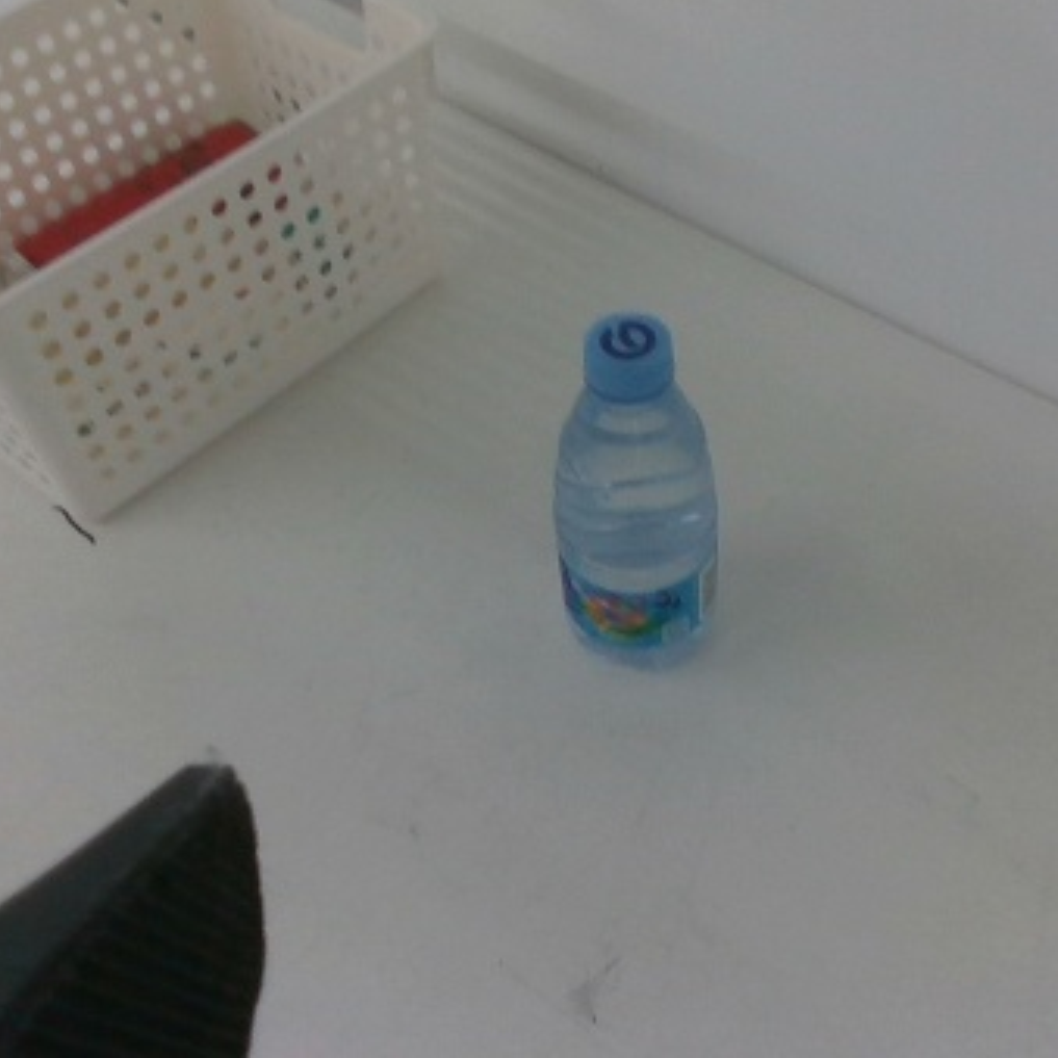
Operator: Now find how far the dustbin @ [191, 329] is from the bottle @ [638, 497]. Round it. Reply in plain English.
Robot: Straight-line distance, the bottle @ [638, 497] to the dustbin @ [191, 329]: 23 cm.
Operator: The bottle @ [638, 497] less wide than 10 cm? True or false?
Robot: true
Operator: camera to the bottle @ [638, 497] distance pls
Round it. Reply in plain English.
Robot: The bottle @ [638, 497] appears at a camera distance of 50 cm.
